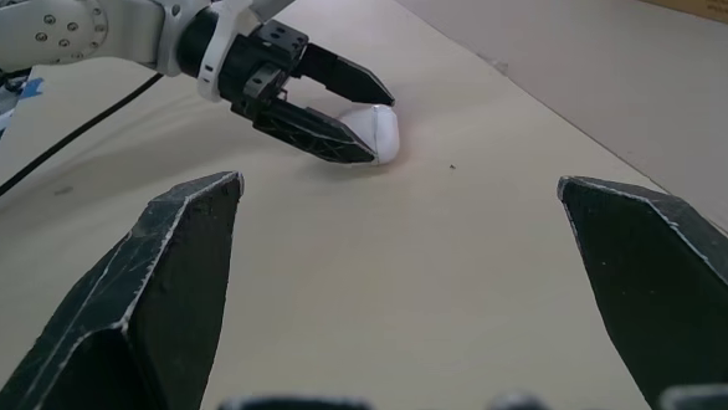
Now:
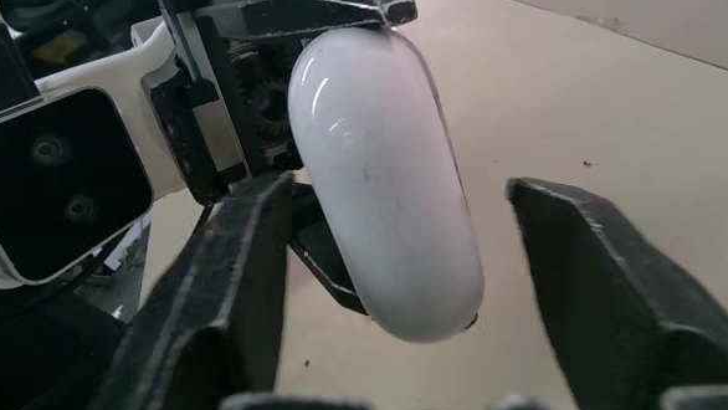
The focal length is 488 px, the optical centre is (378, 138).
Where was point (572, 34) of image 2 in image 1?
[469, 65]
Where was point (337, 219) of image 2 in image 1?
moved
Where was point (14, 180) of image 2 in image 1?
out of view
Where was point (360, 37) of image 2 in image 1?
moved
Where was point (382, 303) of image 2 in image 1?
moved
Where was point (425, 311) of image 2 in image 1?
moved
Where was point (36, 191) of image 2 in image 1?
out of view
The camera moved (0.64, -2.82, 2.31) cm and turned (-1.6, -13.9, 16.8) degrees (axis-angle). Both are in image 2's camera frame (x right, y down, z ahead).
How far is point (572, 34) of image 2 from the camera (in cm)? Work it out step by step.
Match in image 1: (469, 65)
Lens distortion: small
With the camera's turn undone = (469, 65) rotated by (1.6, 13.9, -16.8) degrees = (569, 2)
Disparity in y = 2 - 34 = -32 px
Pixels from centre = 2 - 138 = -136 px
Depth = (focal length · move down - pixels from centre · move ahead) / disparity = (488 · (-2.82) - (-136) · 2.31) / (-32) = (-1376.16 - (-314.16)) / (-32) = -1062 / (-32) = 33.2 cm
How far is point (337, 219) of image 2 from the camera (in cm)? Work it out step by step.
Match in image 1: it moved, so can't triangulate
Depth ≈ 8.6 cm
